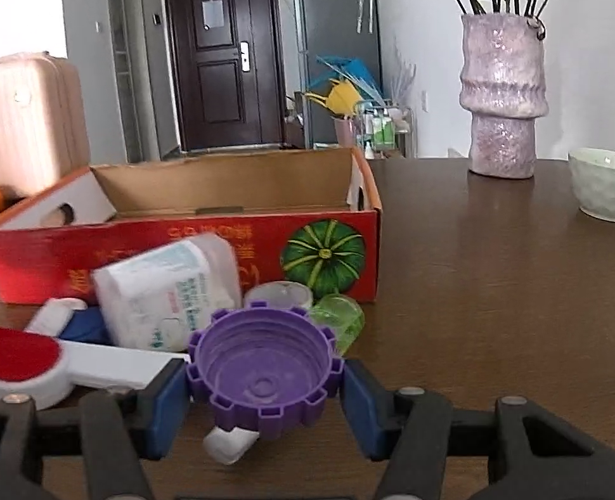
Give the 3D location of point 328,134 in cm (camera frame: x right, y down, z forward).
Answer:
(15.1, -78.4, 315.1)

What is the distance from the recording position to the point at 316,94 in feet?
9.63

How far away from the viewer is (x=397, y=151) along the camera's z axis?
7.080ft

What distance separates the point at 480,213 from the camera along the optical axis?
0.51 m

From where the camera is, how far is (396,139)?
2.11 m

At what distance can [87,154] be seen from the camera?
763 mm

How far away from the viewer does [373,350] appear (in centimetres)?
28.5

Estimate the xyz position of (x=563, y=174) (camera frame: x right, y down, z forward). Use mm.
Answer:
(406, -119, 659)

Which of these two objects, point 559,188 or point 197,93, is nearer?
point 559,188

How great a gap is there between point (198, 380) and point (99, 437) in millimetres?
50

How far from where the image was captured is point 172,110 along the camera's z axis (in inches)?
184.04

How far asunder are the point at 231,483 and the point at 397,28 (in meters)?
2.59

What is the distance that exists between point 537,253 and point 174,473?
35.8cm

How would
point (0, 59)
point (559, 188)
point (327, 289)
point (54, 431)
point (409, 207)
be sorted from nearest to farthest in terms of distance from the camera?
1. point (54, 431)
2. point (327, 289)
3. point (409, 207)
4. point (559, 188)
5. point (0, 59)

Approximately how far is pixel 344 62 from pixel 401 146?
904mm

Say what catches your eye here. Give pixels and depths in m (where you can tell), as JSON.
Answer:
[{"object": "box", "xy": [137, 236], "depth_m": 0.329}, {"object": "red-padded white brush", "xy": [5, 359], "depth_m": 0.233}, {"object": "purple toothed cap", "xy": [265, 372], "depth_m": 0.135}, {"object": "tape roll", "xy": [281, 296]}, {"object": "bowl", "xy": [610, 182], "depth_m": 0.443}, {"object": "white clear container", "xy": [170, 293]}]

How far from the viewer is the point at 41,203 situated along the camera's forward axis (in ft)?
1.39

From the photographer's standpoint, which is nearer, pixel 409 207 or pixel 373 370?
pixel 373 370
